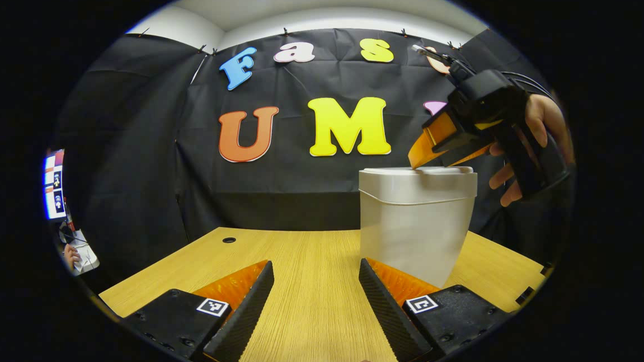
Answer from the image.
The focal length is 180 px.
**Question:** Which object lies further away from the lens, the surface at (x=374, y=200) or the surface at (x=233, y=99)? Return JSON.
**Answer:** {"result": "surface at (x=233, y=99)"}

**Question:** Which is the closer of the two, the surface at (x=282, y=281) or the surface at (x=219, y=109)? Return JSON.
**Answer:** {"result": "surface at (x=282, y=281)"}

**Question:** In terms of depth, which comes first from the camera: the surface at (x=230, y=250) or the surface at (x=237, y=181)? Return JSON.
**Answer:** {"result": "surface at (x=230, y=250)"}

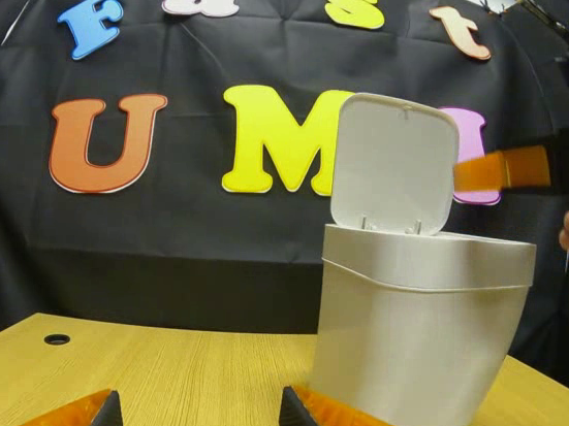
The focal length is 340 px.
**Question:** Which object lies further away from the lens, the surface at (x=51, y=231) or the surface at (x=350, y=89)? Return JSON.
**Answer:** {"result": "surface at (x=350, y=89)"}

**Question:** Which is the closer of the two, the surface at (x=5, y=73) or the surface at (x=361, y=136)? Return JSON.
**Answer:** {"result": "surface at (x=361, y=136)"}

**Question:** In terms of depth, which comes first from the camera: the surface at (x=472, y=213) or the surface at (x=66, y=216)? Return JSON.
**Answer:** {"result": "surface at (x=66, y=216)"}

